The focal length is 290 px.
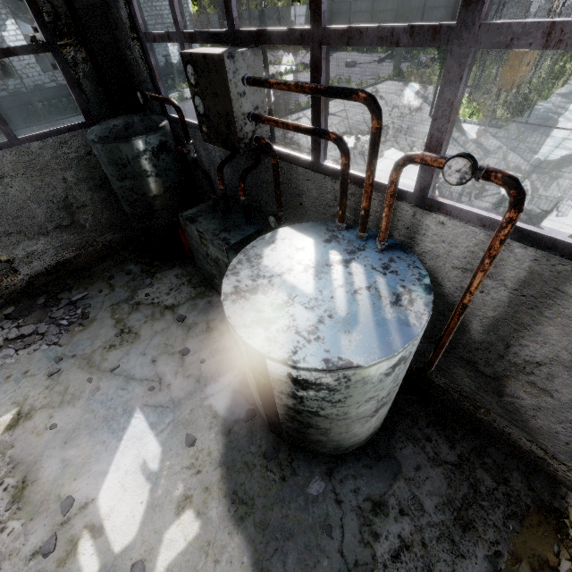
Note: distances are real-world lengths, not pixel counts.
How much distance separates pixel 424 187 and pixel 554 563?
3.85 meters

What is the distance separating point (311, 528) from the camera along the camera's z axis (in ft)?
10.2

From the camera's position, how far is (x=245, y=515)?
3.24 m

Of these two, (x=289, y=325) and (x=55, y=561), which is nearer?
(x=289, y=325)

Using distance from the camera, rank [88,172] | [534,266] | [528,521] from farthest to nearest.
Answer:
[88,172]
[528,521]
[534,266]

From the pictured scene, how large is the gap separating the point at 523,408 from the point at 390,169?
327 inches

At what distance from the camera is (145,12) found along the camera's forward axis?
906 inches

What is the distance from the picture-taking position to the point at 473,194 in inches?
314

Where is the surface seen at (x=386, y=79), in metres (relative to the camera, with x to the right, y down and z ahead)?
(6.66, -13.64, 18.94)

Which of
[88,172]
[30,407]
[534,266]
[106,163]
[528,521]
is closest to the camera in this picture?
[534,266]

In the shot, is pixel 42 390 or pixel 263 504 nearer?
pixel 263 504

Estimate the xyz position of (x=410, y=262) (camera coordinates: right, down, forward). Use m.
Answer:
(1.24, -0.24, 2.85)

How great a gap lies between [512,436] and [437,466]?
0.94m

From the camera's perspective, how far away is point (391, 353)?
2148 mm

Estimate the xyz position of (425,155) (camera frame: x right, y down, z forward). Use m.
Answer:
(1.08, -1.01, 2.22)

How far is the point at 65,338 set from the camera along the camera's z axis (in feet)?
17.2

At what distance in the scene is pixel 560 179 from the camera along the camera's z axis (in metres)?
8.21

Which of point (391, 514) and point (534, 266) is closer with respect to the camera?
point (534, 266)

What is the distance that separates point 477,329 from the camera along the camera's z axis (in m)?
2.95

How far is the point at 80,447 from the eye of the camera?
389cm

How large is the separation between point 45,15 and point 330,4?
518 cm

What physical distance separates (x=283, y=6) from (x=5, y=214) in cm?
4721

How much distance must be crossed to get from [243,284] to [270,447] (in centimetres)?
231
